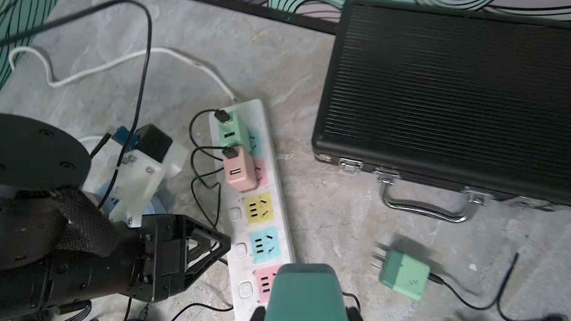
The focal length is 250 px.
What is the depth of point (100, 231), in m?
0.151
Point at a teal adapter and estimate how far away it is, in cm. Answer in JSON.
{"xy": [301, 292], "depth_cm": 8.3}
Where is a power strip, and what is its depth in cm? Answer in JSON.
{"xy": [237, 227], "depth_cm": 31.1}
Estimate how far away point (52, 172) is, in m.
0.133
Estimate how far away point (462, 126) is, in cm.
28.5
